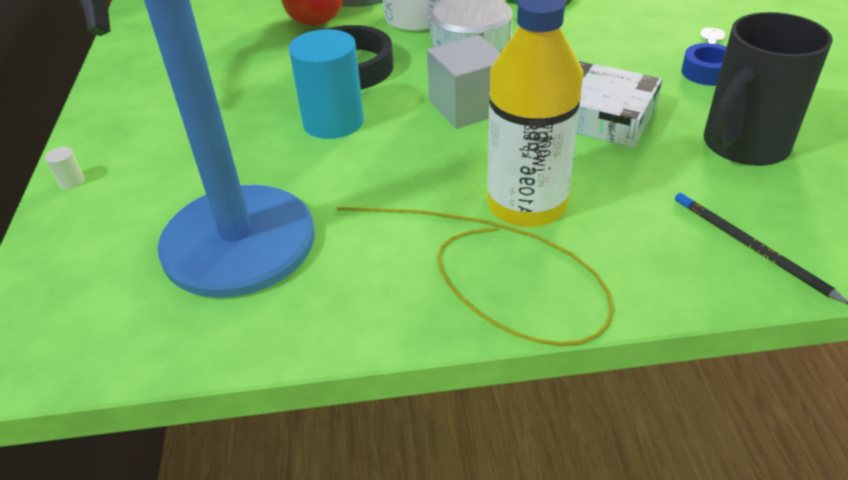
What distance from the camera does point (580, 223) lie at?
54.6 cm

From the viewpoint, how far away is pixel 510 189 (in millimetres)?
526

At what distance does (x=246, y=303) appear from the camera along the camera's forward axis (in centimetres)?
50.0

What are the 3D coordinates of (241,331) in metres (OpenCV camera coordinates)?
(-0.122, 0.061, 0.482)

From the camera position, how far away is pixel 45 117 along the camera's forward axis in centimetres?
112.4

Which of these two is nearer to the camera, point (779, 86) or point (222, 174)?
point (222, 174)

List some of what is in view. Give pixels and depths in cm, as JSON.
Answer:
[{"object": "box", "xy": [616, 103], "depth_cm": 61.1}, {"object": "key", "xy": [712, 35], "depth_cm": 74.2}]

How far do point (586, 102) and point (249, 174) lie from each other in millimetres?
292

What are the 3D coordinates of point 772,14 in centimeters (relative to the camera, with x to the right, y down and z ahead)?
(27.5, -17.8, 57.1)

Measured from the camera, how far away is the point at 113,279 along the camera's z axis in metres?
0.523

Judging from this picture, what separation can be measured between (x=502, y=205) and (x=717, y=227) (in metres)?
0.159

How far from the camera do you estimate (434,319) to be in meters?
0.482

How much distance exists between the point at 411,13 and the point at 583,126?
248 mm

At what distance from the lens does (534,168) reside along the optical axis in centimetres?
50.7

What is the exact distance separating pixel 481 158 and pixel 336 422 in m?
1.048

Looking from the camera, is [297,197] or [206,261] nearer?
[206,261]

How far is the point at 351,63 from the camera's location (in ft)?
1.992

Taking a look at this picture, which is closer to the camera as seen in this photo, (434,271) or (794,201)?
(434,271)
